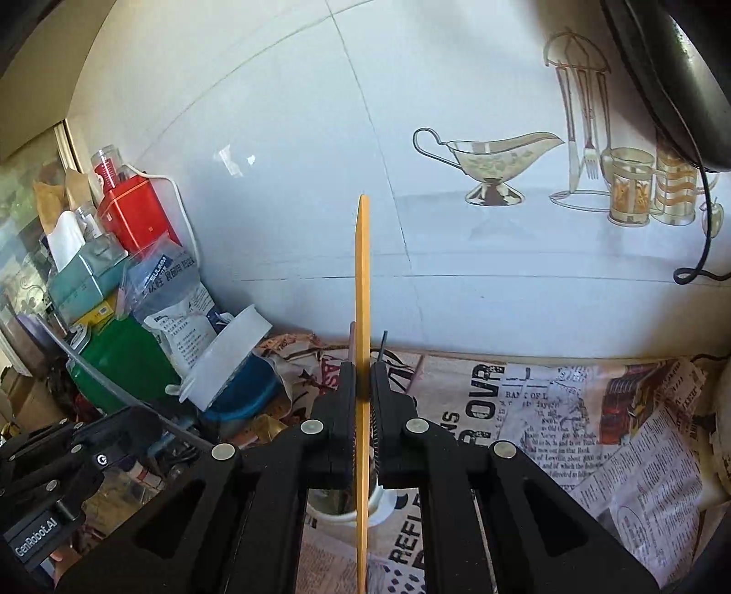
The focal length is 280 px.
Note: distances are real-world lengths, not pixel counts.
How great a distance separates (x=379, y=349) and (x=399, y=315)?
5.5 cm

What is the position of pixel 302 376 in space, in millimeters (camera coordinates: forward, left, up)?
(462, 94, -126)

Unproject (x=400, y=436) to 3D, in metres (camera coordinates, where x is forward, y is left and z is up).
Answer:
(0.075, -0.012, -0.039)

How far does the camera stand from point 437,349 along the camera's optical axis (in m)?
0.376

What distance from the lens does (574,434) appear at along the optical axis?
0.808 feet

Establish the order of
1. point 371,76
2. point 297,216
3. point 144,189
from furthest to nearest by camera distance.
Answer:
point 144,189
point 297,216
point 371,76

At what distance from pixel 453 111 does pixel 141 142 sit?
49.5 cm

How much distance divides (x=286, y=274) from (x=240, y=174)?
0.518 ft

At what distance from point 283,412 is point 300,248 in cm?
23.7

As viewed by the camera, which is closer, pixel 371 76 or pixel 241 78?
pixel 371 76

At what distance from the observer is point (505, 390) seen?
33.7 centimetres

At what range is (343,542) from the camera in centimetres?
23.9

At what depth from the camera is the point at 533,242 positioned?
0.229 m

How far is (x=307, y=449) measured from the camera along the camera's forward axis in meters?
0.069

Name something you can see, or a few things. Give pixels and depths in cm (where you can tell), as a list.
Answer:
- white cup (338, 509)
- tiled wall (283, 137): 25.6 cm
- newspaper-covered counter (571, 411): 27.1 cm
- red box (137, 210): 36.6 cm

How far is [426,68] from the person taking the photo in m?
0.166

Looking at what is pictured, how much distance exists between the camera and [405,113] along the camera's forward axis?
20.1 cm

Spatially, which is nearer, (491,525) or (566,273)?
(491,525)
